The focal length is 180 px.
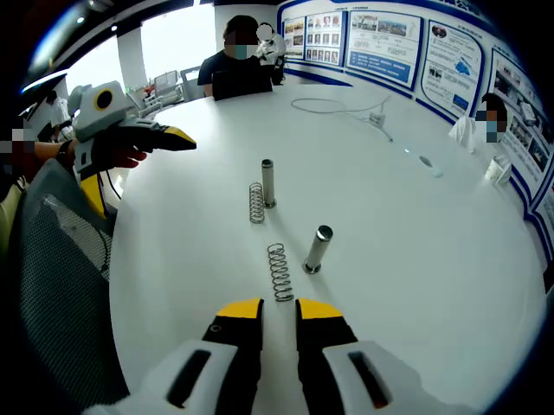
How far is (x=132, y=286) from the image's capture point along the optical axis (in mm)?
136

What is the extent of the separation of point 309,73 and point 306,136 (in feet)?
11.667

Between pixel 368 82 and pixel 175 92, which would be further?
pixel 175 92

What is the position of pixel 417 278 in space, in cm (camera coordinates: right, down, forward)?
(14.9, 7.1, 14.6)

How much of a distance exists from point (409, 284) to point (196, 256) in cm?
22.0

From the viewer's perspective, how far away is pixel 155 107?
156.7cm

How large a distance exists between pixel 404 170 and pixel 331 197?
0.182 m

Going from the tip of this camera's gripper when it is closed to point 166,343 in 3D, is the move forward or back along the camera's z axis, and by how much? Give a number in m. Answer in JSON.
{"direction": "back", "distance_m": 0.019}

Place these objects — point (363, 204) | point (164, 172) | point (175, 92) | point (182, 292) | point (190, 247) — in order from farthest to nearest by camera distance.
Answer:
point (175, 92) > point (164, 172) > point (363, 204) > point (190, 247) > point (182, 292)

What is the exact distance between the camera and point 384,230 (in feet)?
0.618

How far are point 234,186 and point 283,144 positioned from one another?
12.9 cm

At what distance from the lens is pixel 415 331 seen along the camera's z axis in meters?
0.111

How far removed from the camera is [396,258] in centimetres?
16.4

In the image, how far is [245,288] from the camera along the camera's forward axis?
0.148 m

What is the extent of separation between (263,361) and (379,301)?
11.5 cm

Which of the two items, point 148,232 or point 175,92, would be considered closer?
point 148,232

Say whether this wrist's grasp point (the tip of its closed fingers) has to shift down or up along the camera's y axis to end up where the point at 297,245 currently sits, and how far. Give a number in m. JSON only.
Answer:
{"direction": "up", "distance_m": 0.030}

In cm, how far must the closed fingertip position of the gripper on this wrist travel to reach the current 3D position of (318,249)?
4.3

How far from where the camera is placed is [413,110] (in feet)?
2.252

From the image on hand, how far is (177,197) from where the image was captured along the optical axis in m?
0.220

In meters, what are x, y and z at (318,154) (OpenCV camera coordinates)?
(0.063, -0.098, 0.285)

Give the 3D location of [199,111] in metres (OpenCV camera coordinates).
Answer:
(-0.250, -0.316, 0.464)

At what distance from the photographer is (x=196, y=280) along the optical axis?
0.150 metres

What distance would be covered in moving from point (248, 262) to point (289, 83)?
453.8 cm

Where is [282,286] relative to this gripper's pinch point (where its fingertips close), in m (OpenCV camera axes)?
(-0.002, 0.002, 0.025)

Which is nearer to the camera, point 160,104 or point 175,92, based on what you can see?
point 160,104

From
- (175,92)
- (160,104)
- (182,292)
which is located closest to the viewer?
(182,292)
